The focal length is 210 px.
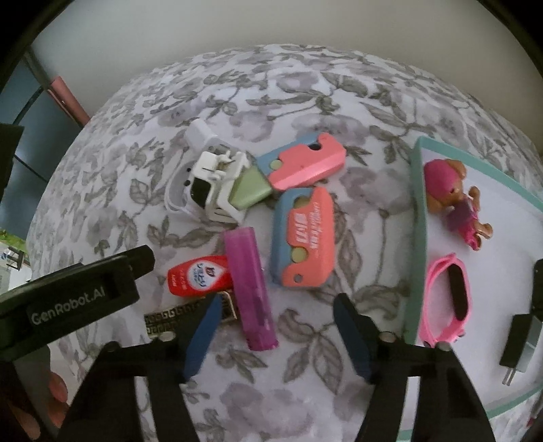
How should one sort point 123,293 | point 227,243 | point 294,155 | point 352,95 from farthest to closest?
point 352,95, point 294,155, point 227,243, point 123,293

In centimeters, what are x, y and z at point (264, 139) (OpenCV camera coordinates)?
(-1.1, -10.0, 19.3)

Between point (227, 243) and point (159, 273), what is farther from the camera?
point (159, 273)

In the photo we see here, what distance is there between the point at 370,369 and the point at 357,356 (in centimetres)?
1.3

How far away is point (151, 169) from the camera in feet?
0.692

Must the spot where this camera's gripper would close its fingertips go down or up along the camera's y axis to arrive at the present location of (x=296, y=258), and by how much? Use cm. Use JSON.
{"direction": "up", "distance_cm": 2.5}

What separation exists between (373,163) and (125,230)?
0.858ft

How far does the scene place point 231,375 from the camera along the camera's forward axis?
4.95 inches

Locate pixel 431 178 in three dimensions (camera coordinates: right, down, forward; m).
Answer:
(0.115, -0.045, 0.118)

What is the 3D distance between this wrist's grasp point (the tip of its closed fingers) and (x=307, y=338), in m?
0.036

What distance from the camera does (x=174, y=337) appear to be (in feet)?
0.234

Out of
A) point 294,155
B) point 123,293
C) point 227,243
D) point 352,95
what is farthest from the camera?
point 352,95

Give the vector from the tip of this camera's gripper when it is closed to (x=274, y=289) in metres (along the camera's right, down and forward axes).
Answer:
(-0.002, -0.002, 0.015)

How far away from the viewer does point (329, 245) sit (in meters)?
0.130

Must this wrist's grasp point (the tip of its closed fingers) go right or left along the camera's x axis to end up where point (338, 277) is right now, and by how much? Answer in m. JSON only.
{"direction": "right", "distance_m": 0.043}

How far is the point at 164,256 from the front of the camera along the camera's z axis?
16.7 centimetres

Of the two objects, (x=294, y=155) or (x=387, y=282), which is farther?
(x=294, y=155)

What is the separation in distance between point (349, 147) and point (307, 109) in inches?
2.85

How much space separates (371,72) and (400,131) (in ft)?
0.503

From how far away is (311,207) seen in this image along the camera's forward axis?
0.137 metres

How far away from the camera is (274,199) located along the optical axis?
167 millimetres

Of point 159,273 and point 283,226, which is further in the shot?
point 159,273

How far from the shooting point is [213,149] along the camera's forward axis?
0.162 m

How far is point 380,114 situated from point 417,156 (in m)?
0.088

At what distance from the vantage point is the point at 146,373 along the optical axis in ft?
0.188

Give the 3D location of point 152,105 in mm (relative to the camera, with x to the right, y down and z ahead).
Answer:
(-237, -258, 288)

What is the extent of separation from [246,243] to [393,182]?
13.4 centimetres
